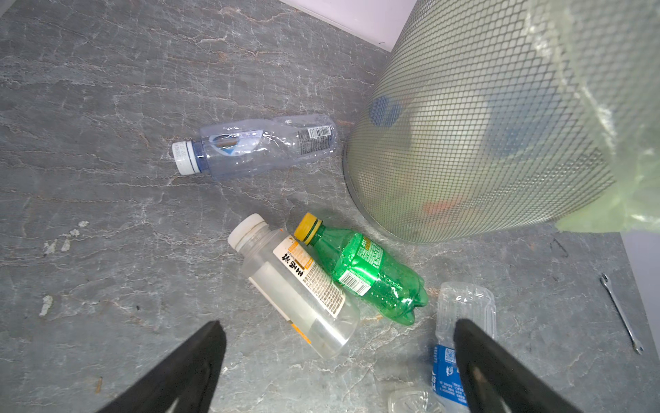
(1) Moving your eyes downward from the top of the picture, which do you hit first: the white-cap bottle seen at (296, 283) or the bluish bottle seen at (256, 150)?
Solution: The bluish bottle.
(2) If you convert top-origin pixel y to y-up coordinates using y' = height - y, which has the smaller y', the white-cap bottle seen at (296, 283) or the bluish bottle seen at (256, 150)?
Solution: The white-cap bottle.
